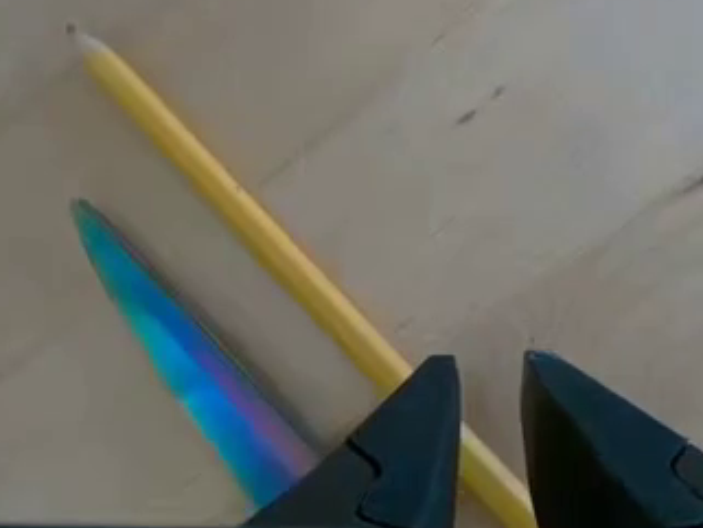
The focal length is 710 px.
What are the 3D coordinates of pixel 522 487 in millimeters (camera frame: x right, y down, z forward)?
(32, 42, 131)

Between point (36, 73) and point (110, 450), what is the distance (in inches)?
3.15

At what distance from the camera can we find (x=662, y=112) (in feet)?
0.44

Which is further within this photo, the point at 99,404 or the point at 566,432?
the point at 99,404

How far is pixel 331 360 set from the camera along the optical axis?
0.14 metres

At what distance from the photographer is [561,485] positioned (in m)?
0.07

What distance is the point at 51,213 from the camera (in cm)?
15.0

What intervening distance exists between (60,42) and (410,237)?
85 mm

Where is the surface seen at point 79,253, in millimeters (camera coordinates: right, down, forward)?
(-55, -2, 149)

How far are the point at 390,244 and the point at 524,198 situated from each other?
0.03 meters

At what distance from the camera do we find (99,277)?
0.483 ft

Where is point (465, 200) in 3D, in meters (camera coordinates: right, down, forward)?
(0.022, -0.012, 0.137)

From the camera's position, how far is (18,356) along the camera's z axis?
0.15 meters

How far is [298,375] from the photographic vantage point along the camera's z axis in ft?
0.46

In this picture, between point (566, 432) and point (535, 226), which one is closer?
point (566, 432)

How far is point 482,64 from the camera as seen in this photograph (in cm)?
13.9

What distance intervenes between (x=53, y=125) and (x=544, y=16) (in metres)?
0.10

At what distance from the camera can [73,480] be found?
0.474 feet

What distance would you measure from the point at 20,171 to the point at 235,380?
0.209 feet
